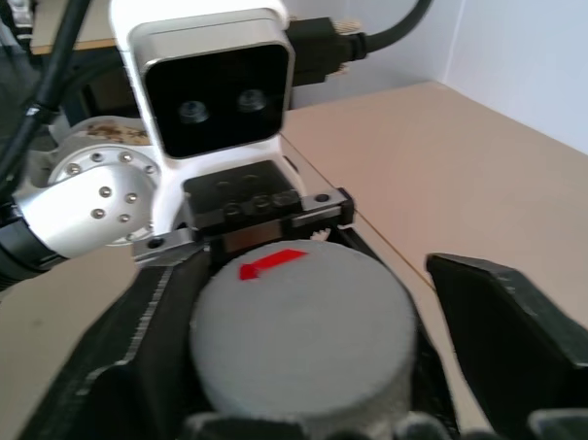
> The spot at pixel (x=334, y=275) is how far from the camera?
Approx. 9.1 cm
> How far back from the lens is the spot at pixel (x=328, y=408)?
Approx. 6.5 cm
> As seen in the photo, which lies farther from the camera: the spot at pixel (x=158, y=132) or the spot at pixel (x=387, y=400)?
The spot at pixel (x=158, y=132)
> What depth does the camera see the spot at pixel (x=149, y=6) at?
Approx. 9.7 cm
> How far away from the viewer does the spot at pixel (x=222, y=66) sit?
Approx. 10.3 cm
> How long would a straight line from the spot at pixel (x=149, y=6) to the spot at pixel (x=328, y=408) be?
Approx. 10.2 cm
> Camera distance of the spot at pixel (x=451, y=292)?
Approx. 9.0 cm
